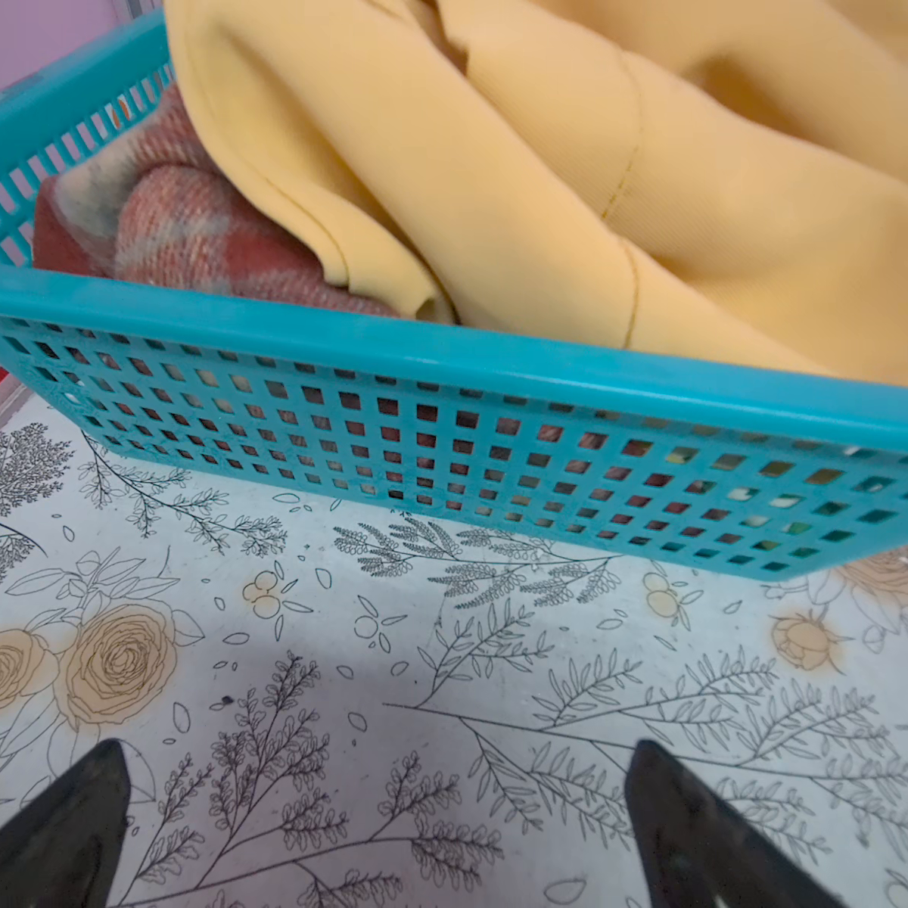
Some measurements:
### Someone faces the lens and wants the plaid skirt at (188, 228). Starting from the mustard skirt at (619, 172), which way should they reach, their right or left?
right

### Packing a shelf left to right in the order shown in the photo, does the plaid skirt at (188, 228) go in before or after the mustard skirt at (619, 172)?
before

